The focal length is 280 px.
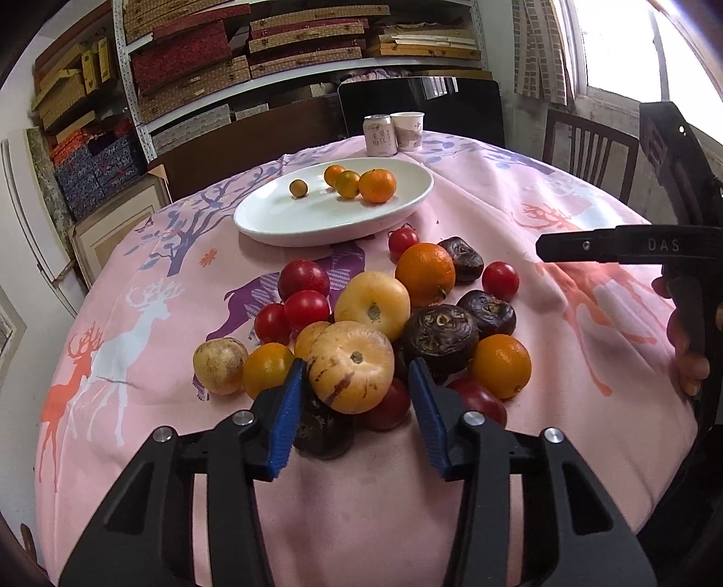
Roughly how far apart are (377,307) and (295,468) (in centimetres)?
10.1

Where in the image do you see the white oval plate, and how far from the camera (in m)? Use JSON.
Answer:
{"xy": [289, 223], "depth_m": 0.332}

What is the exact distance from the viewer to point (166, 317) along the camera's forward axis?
0.804ft

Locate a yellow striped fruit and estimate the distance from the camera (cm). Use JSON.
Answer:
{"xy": [351, 366], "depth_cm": 10.8}

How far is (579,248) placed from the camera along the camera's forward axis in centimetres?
12.9

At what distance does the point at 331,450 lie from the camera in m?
0.12

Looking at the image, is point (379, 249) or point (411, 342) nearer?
point (411, 342)

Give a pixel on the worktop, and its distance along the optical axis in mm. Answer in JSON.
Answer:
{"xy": [565, 343], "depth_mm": 140}

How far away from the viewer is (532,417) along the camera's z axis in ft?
0.39

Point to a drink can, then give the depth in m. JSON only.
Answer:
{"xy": [380, 134], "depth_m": 0.495}

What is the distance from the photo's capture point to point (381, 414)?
129 millimetres

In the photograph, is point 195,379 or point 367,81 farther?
point 367,81

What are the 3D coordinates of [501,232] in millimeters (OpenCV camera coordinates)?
(140, -64, 240)

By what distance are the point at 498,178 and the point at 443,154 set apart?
0.17m

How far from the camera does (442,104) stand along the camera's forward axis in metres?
1.13

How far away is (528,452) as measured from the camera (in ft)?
0.20

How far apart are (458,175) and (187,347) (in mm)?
429

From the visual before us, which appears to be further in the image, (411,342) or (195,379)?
(195,379)

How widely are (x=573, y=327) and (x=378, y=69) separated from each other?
60.23 inches

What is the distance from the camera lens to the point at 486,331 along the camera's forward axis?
159 millimetres

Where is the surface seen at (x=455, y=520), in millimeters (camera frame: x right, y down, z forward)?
(45, 102, 91)
